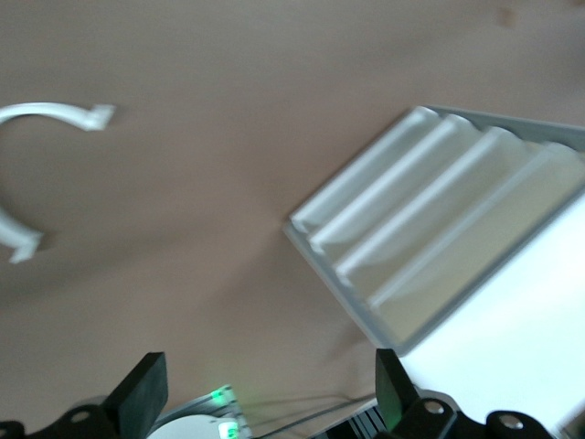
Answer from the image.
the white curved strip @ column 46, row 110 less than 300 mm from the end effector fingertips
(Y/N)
N
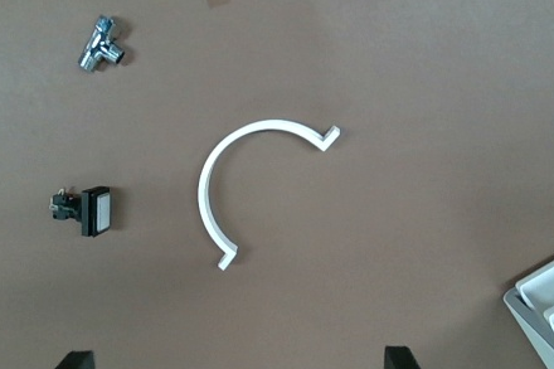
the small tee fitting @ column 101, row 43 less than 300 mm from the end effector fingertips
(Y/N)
N
